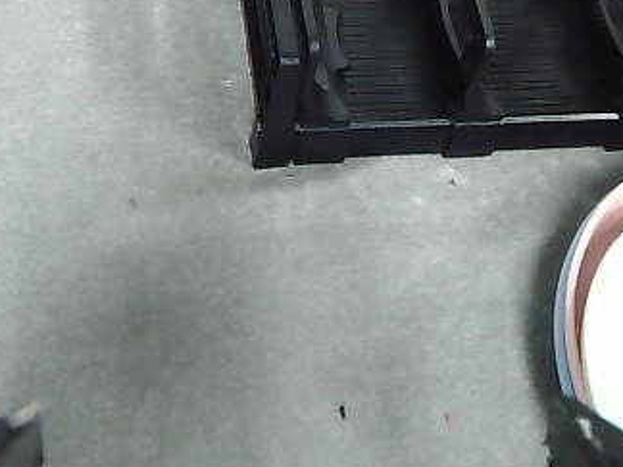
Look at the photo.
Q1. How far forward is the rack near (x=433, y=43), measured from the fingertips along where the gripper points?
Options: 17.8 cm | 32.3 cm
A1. 32.3 cm

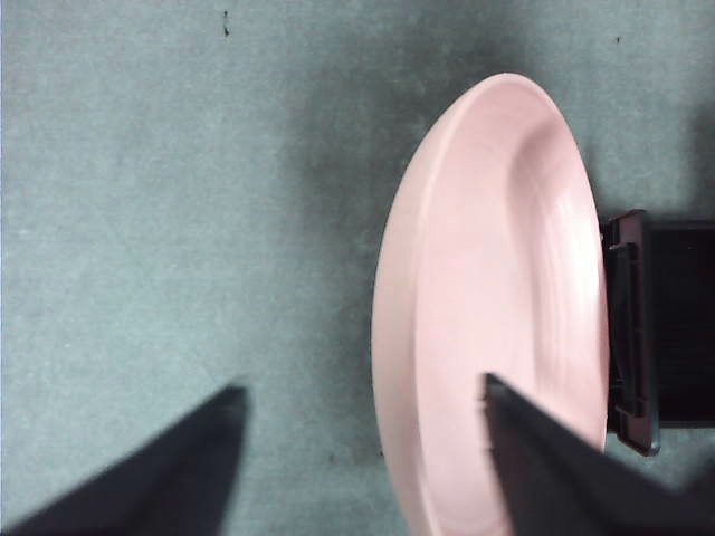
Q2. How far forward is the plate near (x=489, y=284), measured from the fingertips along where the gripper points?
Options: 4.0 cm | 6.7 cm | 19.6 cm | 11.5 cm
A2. 11.5 cm

